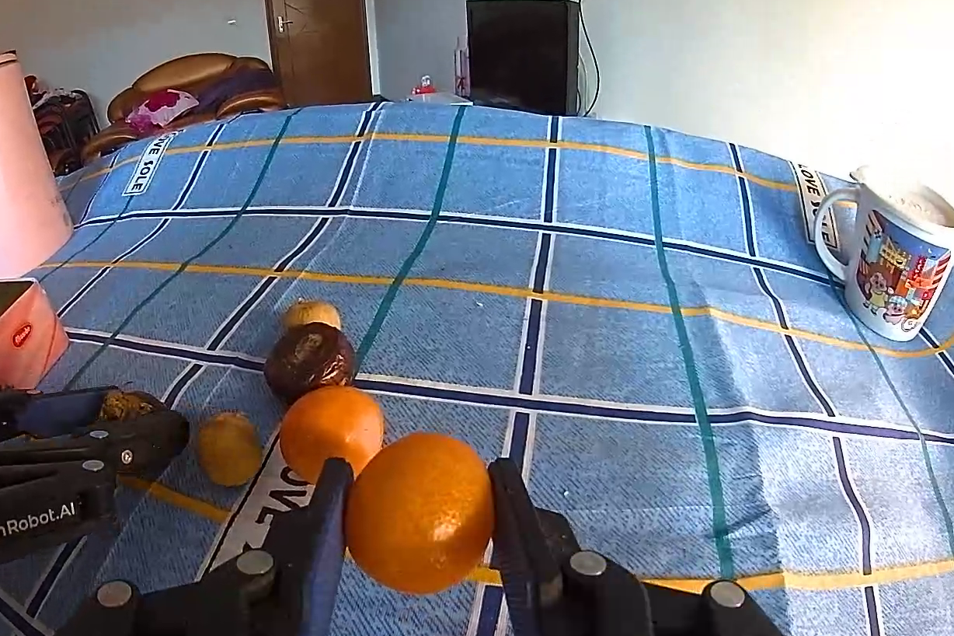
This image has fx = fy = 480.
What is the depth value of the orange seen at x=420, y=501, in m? 0.100
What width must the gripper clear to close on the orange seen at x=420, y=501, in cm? 3.3
